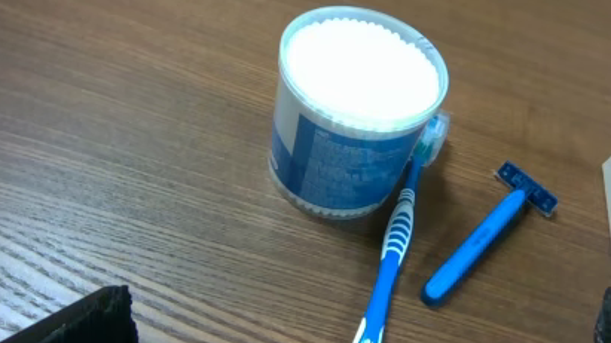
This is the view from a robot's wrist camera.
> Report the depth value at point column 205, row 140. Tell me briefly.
Maybe 28.6 cm.
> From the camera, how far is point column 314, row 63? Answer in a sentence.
Point column 314, row 63 sits about 22.3 cm away.
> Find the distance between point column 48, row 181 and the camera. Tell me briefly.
Approximately 25.7 cm.
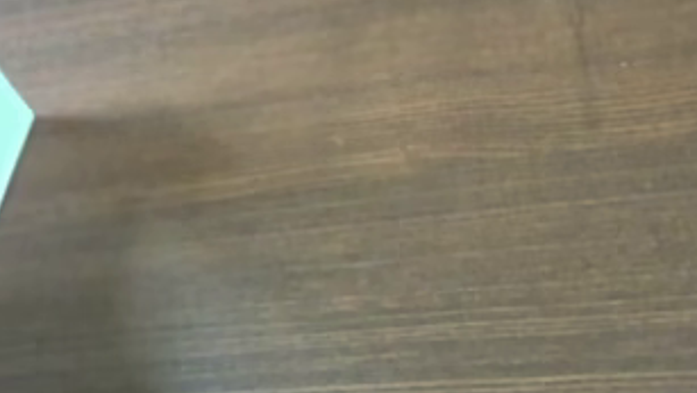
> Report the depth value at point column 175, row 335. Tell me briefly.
Maybe 25.9 cm.
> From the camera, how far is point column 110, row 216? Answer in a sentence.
Point column 110, row 216 sits about 30.5 cm away.
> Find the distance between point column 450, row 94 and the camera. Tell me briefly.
Approximately 30.8 cm.
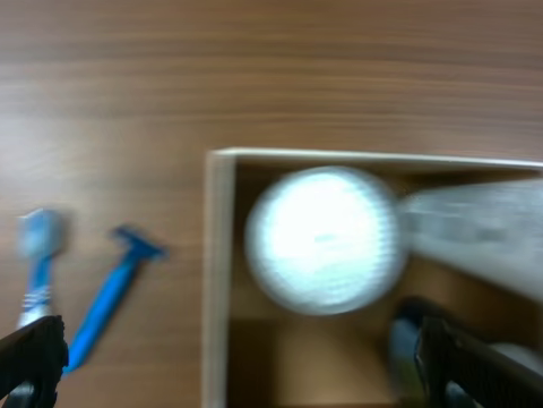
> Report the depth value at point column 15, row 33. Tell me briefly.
Maybe 25.2 cm.
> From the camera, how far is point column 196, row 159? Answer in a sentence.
Point column 196, row 159 sits about 27.2 cm away.
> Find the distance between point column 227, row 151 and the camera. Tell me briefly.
Approximately 27.3 cm.
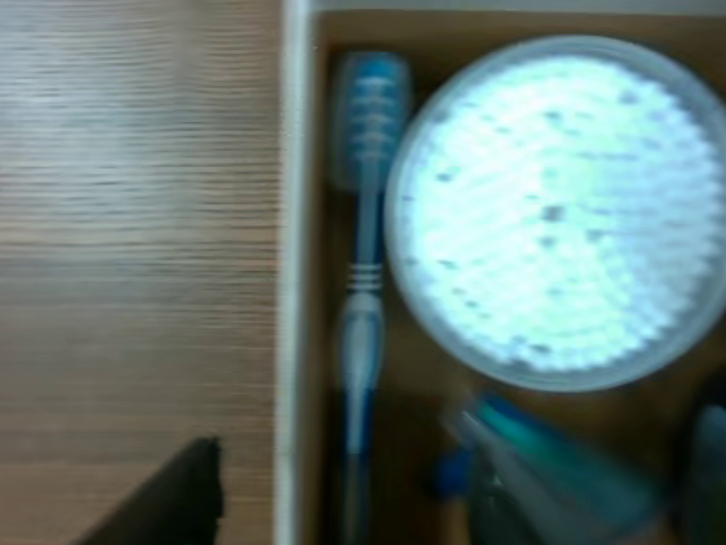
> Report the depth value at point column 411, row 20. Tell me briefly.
Maybe 12.8 cm.
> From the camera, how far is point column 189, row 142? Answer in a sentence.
Point column 189, row 142 sits about 21.8 cm away.
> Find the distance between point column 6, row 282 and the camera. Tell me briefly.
Approximately 22.7 cm.
